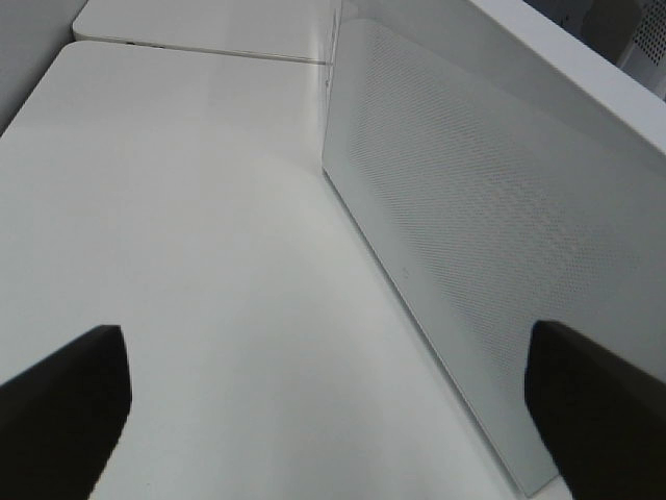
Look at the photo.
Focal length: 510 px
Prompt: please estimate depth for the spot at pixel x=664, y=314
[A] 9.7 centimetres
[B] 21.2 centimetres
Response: [B] 21.2 centimetres

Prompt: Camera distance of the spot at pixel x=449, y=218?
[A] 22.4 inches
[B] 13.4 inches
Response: [B] 13.4 inches

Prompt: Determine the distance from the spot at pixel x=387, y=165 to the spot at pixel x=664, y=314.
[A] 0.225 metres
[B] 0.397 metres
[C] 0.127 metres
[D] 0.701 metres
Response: [A] 0.225 metres

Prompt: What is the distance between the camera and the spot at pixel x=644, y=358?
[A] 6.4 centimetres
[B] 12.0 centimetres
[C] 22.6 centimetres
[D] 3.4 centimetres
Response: [C] 22.6 centimetres

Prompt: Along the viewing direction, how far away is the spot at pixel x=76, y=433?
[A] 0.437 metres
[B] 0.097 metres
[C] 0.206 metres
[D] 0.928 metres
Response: [B] 0.097 metres

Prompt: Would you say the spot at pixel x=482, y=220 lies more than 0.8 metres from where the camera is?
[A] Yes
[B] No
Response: [B] No

